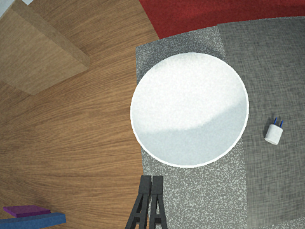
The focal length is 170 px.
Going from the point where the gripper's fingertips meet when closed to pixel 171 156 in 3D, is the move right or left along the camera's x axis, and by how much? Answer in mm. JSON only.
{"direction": "right", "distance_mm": 29}

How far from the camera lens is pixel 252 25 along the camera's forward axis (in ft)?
0.993

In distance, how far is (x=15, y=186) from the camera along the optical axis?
141.9cm

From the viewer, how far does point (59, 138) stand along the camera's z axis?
4.168 ft

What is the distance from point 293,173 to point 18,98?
2.567 meters

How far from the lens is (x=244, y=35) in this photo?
30.4 cm

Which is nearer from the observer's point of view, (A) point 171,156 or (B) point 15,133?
(A) point 171,156

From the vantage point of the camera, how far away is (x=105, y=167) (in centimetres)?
104.2

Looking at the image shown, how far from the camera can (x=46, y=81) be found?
1.405 m

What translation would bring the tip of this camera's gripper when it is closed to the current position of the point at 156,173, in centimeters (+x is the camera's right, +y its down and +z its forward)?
(0.7, 6.5, 19.5)

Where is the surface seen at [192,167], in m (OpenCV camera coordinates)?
(0.052, 0.069, 0.215)

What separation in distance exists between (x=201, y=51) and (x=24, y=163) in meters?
1.900

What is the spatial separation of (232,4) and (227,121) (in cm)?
58.3

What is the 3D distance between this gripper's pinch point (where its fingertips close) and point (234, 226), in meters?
0.231

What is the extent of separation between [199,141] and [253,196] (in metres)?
0.135

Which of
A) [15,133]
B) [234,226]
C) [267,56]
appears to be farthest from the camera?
[15,133]

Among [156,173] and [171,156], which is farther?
[156,173]

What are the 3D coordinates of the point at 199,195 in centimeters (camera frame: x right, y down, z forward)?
(7.6, 13.7, 26.0)

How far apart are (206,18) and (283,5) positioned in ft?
1.240

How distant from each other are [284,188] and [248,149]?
9.8 cm

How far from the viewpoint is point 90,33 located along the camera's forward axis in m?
1.506

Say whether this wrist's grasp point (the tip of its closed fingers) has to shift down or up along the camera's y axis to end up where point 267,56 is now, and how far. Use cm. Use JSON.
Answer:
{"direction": "up", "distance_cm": 15.8}

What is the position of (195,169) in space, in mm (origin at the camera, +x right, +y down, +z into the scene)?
(73, 92, 275)

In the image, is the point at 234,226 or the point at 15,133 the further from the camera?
the point at 15,133

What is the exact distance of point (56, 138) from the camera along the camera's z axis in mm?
1281

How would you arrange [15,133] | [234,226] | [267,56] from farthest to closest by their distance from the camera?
[15,133] > [267,56] > [234,226]

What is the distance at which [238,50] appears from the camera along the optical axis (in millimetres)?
301
